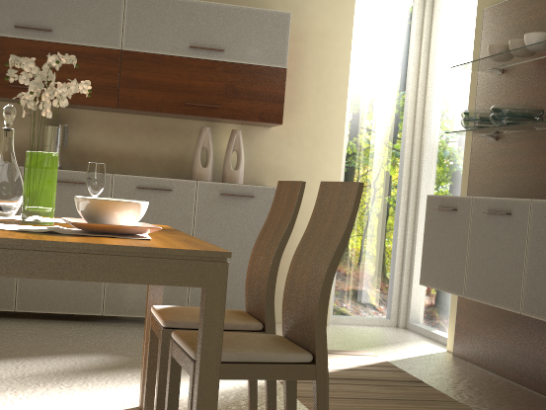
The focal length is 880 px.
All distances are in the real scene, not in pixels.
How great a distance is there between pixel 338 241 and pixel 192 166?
3.74 metres

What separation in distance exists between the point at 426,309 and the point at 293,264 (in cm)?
376

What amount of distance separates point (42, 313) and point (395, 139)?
2.97 m

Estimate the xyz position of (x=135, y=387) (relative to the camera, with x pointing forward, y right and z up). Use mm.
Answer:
(4094, -648, -862)

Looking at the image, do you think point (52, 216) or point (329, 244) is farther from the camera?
point (52, 216)

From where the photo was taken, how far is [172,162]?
6342mm

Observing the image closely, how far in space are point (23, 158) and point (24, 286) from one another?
92 centimetres

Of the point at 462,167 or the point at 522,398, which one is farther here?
the point at 462,167

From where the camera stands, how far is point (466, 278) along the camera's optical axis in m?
4.91

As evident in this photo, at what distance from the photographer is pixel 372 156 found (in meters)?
6.84

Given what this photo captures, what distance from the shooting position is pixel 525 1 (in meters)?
5.22

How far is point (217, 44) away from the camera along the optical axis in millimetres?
6053

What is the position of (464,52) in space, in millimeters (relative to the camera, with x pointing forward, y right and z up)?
(6300, 1360, 1079)

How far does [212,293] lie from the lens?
7.84 ft

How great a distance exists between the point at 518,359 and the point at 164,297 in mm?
2394

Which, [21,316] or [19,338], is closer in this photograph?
[19,338]

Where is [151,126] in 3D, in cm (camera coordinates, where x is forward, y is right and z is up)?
(630, -87, 56)

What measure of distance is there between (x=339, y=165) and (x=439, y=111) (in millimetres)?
852

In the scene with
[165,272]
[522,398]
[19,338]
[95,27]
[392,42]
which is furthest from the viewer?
[392,42]

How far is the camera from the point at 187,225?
6.04m

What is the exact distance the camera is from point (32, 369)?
4309mm

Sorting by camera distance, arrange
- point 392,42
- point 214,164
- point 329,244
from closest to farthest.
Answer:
point 329,244 < point 214,164 < point 392,42

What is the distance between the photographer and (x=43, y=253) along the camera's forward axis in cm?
228
